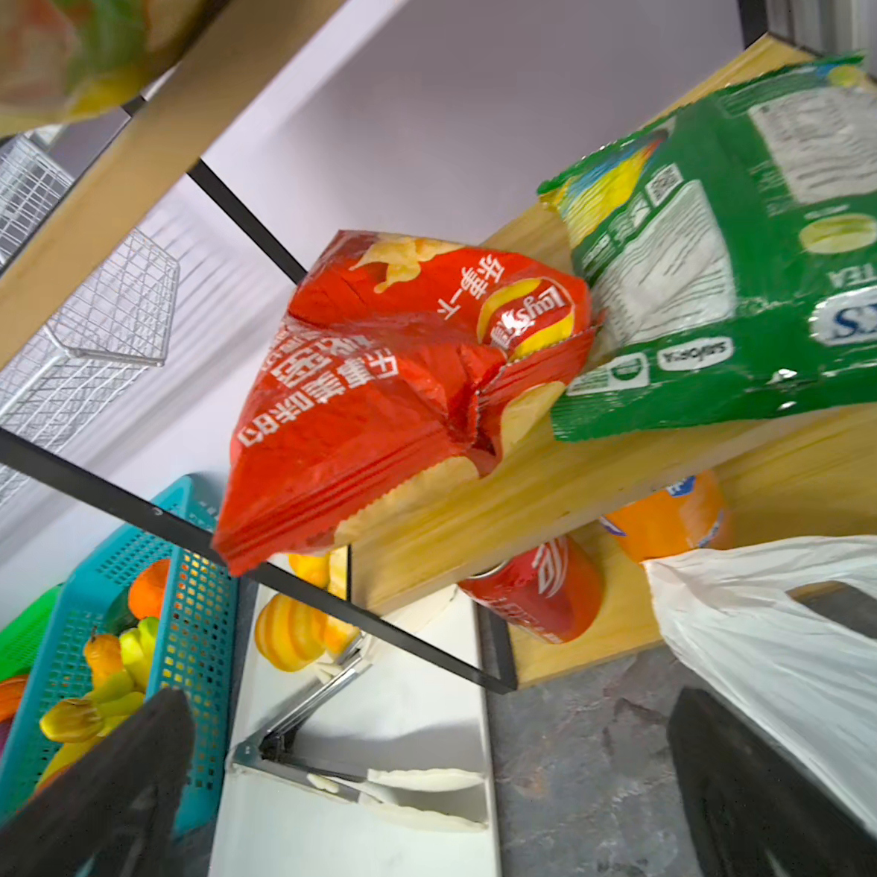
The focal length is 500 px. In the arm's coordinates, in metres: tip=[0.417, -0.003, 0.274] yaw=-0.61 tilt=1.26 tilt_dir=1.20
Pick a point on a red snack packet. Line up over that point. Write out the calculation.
Red snack packet: at (424, 330)
Spot straight below the gripper: (725, 821)
Error right in the image: about -0.005 m
Error up in the image: about 0.116 m
Image right, in the arm's axes = (cos(yaw), sin(yaw)) = (cos(-0.61), sin(-0.61)) = (0.820, -0.573)
Image up, in the arm's axes = (-sin(yaw), cos(yaw)) = (0.573, 0.820)
Move = error right * image right + error up * image up = -0.005 * (0.820, -0.573) + 0.116 * (0.573, 0.820) = (0.062, 0.098) m
Target = tip + move = (0.417, -0.003) + (0.062, 0.098) = (0.479, 0.095) m
Length of the move = sqrt(0.062^2 + 0.098^2) = 0.116 m
Already lined up (within 0.02 m)? 0.116 >= 0.02, so no
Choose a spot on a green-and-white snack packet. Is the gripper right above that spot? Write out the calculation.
Green-and-white snack packet: at (802, 274)
Spot straight below the gripper: (725, 821)
Error right in the image: about 0.103 m
Error up in the image: about 0.106 m
Image right, in the arm's axes = (cos(yaw), sin(yaw)) = (cos(-0.61), sin(-0.61)) = (0.820, -0.573)
Image up, in the arm's axes = (-sin(yaw), cos(yaw)) = (0.573, 0.820)
Move = error right * image right + error up * image up = 0.103 * (0.820, -0.573) + 0.106 * (0.573, 0.820) = (0.145, 0.028) m
Target = tip + move = (0.417, -0.003) + (0.145, 0.028) = (0.562, 0.025) m
Length of the move = sqrt(0.145^2 + 0.028^2) = 0.148 m
Lined up (within 0.02 m)? 0.148 >= 0.02, so no
